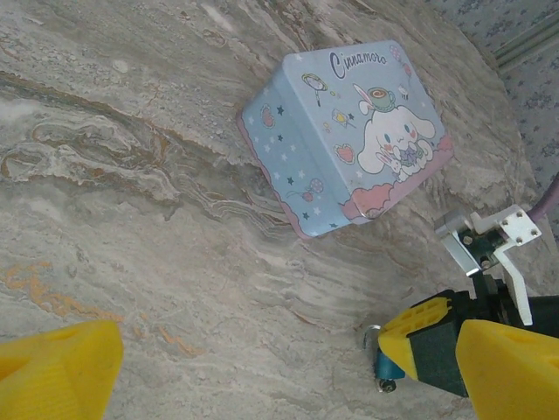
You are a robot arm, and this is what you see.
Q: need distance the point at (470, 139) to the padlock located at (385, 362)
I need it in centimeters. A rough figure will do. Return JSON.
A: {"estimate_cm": 42}
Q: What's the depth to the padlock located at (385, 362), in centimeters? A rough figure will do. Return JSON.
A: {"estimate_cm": 29}
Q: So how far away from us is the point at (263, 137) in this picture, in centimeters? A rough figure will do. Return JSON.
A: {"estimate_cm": 27}
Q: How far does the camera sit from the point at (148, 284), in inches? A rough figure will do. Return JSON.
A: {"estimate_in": 8}
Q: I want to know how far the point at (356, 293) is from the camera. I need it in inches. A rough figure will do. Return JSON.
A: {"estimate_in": 12}
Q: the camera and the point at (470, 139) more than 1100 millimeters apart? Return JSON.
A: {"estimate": false}
